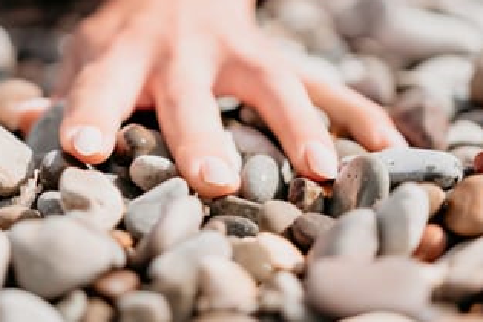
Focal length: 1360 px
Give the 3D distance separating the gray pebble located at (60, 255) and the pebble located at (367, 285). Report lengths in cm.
9.8
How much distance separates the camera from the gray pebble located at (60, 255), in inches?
17.3
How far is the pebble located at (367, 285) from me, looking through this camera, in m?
0.427
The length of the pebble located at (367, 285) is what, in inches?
1.5
